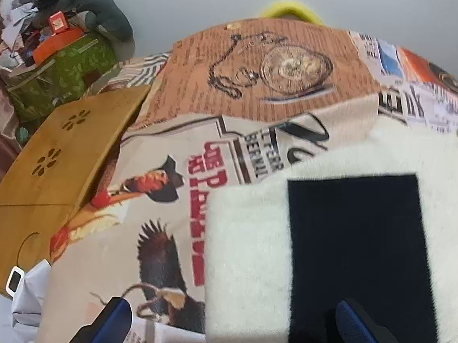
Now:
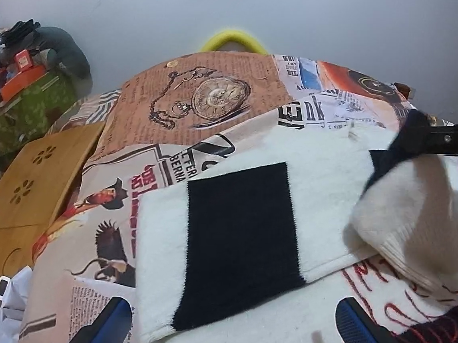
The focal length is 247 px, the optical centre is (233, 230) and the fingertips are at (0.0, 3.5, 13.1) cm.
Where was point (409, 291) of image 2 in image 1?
out of view
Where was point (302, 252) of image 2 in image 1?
[440, 314]
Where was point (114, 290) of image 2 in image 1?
[168, 338]
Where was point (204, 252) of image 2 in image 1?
[314, 300]
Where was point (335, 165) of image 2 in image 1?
out of view
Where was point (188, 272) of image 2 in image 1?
[292, 332]
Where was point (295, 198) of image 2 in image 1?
[429, 229]
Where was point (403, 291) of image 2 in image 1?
out of view
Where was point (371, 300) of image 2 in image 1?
out of view
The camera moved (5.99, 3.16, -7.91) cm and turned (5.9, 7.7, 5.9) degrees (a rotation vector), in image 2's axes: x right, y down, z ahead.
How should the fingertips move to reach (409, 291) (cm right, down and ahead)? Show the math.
Same point in image 1: out of view, so can't triangulate
Depth: about 15.4 cm
Right of the camera: about 13.9 cm
Down from the camera: about 4.8 cm
From the fingertips = (right, down, depth) - fingertips = (13.9, 4.8, 15.4) - (0.0, 3.5, 13.1) = (13.9, 1.3, 2.3) cm
Between the fingers? no
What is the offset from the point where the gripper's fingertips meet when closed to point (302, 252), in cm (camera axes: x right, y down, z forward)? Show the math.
Same point in image 1: (440, 314)
Lens distortion: too large to triangulate
Depth: about 19.4 cm
Right of the camera: about 5.6 cm
Down from the camera: about 1.8 cm
From the fingertips = (right, down, depth) - fingertips = (5.6, 1.8, 19.4) - (0.0, 3.5, 13.1) = (5.6, -1.7, 6.3) cm
Between the fingers? no
